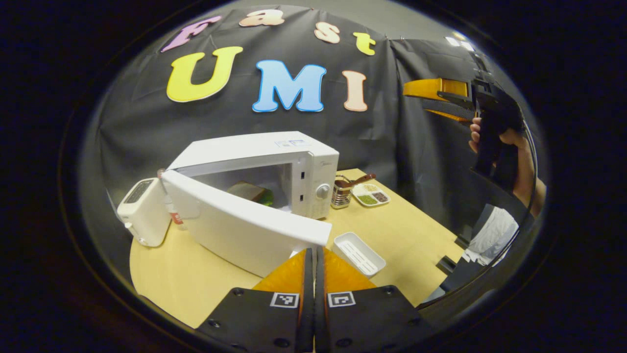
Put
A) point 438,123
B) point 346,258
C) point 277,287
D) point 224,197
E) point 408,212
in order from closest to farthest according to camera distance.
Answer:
point 277,287 → point 224,197 → point 346,258 → point 408,212 → point 438,123

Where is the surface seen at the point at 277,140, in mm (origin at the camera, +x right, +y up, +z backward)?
(-113, 142, -479)

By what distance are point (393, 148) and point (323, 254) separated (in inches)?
44.07

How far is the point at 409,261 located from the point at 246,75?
3.329ft

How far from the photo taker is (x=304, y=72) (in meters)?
0.61

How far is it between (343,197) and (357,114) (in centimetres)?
61.4

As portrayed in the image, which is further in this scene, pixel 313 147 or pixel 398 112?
pixel 398 112

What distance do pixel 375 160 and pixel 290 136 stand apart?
0.71 meters

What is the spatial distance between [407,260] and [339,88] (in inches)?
37.91

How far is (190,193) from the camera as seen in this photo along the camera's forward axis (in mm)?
171

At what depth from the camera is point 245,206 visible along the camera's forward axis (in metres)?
0.17

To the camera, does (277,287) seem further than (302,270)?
No

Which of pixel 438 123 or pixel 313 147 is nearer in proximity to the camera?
pixel 313 147

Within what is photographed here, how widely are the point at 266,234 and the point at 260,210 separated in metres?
0.03

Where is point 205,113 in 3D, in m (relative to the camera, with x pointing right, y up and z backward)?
(-0.452, 0.311, -0.486)

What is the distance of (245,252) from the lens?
209mm

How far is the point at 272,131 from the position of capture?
706mm

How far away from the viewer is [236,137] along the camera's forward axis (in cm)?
49.4

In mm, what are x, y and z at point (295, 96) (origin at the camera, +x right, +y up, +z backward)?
(-89, 462, -664)

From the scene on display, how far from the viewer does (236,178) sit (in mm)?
522

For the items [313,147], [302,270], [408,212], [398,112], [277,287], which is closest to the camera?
[277,287]

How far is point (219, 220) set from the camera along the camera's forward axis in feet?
0.58

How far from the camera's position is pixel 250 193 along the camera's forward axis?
500mm
